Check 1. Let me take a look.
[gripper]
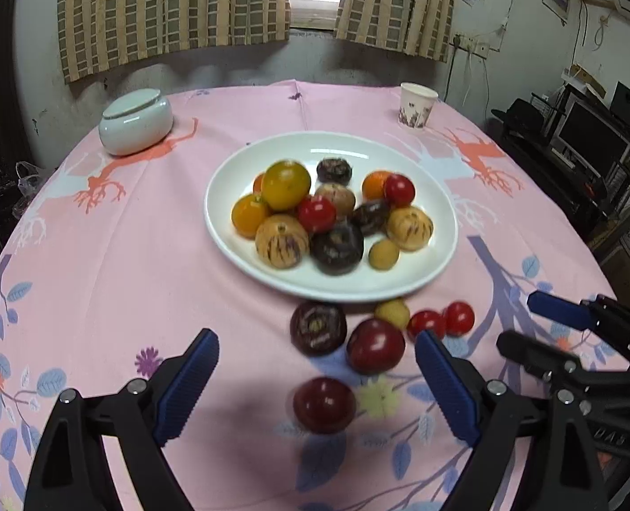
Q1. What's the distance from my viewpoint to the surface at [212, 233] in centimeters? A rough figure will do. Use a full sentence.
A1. The camera is separated from the surface at [212, 233] by 21 cm.

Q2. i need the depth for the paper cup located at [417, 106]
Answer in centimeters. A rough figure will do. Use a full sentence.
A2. The paper cup located at [417, 106] lies at roughly 41 cm from the camera.

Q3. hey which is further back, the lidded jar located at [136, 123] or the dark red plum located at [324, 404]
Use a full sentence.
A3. Of the pair the lidded jar located at [136, 123] and the dark red plum located at [324, 404], the one farther out is the lidded jar.

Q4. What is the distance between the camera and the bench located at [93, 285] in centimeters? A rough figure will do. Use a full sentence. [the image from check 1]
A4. Relative to the camera, the bench located at [93, 285] sits at a depth of 20 cm.

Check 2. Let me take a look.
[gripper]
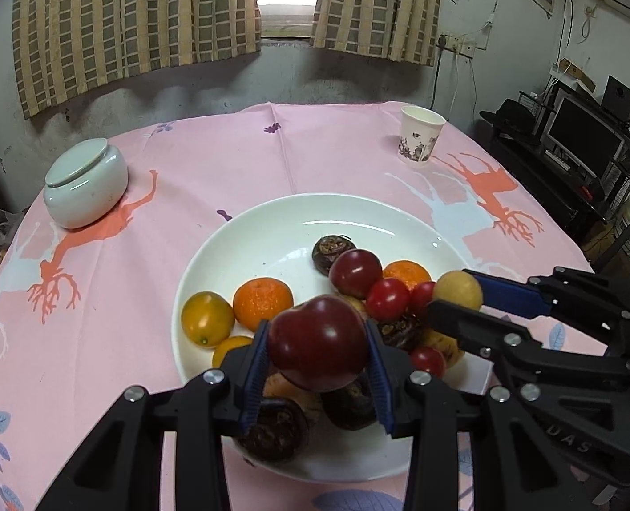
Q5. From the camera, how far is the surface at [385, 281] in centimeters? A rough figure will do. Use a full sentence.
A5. Measured from the camera, the surface at [385, 281] is 18 cm away.

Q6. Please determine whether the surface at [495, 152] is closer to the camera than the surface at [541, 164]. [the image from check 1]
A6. Yes

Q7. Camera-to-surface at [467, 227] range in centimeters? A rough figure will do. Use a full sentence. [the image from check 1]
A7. The range from the camera to the surface at [467, 227] is 30 cm.

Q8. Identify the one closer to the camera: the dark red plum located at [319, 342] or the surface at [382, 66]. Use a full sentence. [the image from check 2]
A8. Of the dark red plum located at [319, 342] and the surface at [382, 66], nearest the camera position is the dark red plum located at [319, 342].

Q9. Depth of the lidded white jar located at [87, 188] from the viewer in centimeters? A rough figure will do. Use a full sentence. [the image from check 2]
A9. Relative to the camera, the lidded white jar located at [87, 188] sits at a depth of 24 cm.

